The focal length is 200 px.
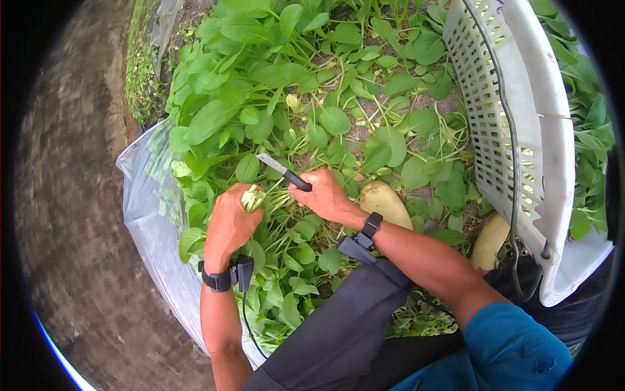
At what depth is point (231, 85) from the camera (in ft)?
1.023

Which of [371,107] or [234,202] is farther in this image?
[371,107]

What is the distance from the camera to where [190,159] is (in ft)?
1.074

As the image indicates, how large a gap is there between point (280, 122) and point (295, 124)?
4.4cm

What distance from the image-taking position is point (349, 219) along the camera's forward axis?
1.137 ft

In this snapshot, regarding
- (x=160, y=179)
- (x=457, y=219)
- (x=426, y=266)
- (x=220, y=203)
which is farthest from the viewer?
(x=160, y=179)

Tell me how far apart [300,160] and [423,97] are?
0.329m

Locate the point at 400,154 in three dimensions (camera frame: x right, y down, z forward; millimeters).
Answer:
(161, -78, 353)

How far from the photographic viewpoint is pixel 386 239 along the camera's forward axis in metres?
0.311

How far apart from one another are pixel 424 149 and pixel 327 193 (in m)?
0.217

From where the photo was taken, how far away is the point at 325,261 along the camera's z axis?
469mm

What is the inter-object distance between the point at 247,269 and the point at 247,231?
0.230 feet

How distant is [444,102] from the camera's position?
303 mm

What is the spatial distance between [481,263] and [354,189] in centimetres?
35.7

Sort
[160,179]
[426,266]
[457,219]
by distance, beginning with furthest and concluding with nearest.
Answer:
1. [160,179]
2. [457,219]
3. [426,266]

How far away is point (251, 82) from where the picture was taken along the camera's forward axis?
32.6cm

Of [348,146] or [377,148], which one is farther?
[348,146]

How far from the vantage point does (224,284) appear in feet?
0.920

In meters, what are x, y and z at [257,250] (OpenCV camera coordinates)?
(-0.115, 0.108, 0.369)

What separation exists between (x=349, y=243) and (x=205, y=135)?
31.4cm

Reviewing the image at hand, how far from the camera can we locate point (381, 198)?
0.399 meters

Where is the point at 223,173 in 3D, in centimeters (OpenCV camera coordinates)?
(-28.7, -6.8, 56.9)
